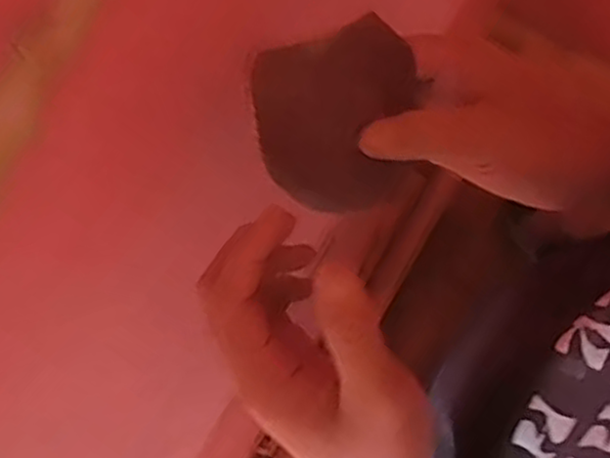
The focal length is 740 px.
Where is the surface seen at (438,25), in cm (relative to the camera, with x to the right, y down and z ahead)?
(29.4, -44.5, 158.4)

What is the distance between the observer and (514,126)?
34.2 centimetres

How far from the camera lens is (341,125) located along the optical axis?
352 millimetres

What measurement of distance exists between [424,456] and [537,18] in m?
1.32

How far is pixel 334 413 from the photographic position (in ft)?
1.05

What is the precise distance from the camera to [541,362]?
0.36 meters

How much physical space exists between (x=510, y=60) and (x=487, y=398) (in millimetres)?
175

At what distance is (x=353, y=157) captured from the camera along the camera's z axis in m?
0.36

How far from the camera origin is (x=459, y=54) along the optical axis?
35.5 centimetres

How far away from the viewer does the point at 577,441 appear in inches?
11.71

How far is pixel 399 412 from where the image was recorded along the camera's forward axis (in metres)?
0.31

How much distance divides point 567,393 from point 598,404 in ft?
0.07

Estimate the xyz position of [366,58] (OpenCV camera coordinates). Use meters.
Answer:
(0.030, -0.080, 0.347)

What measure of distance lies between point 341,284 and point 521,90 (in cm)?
12.9

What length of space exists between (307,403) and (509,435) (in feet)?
0.33

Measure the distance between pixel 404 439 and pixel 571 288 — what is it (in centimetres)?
13.8

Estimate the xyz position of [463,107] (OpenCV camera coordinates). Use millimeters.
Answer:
(76, -58, 346)

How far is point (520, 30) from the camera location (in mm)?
1494
